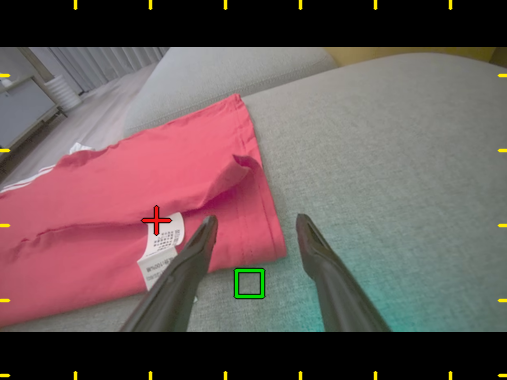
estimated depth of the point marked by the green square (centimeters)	10.8
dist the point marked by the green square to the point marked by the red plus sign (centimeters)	8.1
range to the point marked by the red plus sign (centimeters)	13.9
